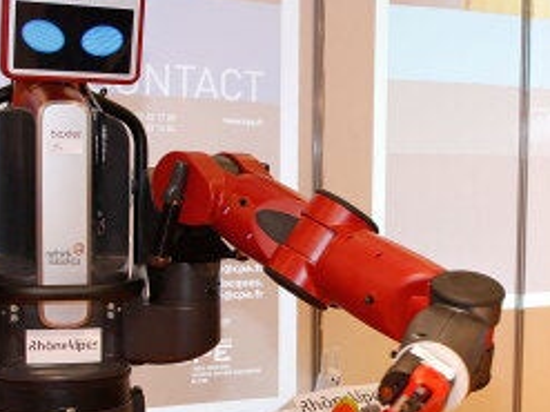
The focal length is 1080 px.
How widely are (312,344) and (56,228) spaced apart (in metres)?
2.35

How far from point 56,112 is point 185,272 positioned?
370 mm

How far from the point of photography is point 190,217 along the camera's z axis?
1830 millimetres

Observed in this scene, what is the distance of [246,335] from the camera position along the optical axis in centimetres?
381

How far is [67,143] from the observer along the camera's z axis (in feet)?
5.44

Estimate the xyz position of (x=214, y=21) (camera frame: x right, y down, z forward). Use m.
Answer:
(-0.20, -0.62, 3.71)

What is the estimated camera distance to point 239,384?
3804 mm

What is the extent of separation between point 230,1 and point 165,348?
213 centimetres

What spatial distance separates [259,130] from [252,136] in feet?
0.11

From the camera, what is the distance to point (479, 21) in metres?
4.17

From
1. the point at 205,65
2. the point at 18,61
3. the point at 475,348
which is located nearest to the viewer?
the point at 475,348

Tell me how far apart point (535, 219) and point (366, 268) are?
290 cm

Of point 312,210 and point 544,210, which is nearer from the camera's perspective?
point 312,210

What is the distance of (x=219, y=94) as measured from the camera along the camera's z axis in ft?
12.2

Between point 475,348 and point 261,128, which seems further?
point 261,128

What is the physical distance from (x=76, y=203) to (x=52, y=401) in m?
0.31

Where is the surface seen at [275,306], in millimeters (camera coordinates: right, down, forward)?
(1, 359, 3862)

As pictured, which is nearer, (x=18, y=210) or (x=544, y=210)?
(x=18, y=210)

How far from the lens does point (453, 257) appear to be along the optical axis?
13.6 ft

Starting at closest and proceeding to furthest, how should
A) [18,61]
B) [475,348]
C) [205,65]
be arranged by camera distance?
[475,348] → [18,61] → [205,65]

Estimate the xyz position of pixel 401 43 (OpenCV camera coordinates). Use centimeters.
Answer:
(47, -61, 402)

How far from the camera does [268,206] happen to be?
176 cm

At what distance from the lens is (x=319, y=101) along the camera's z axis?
152 inches
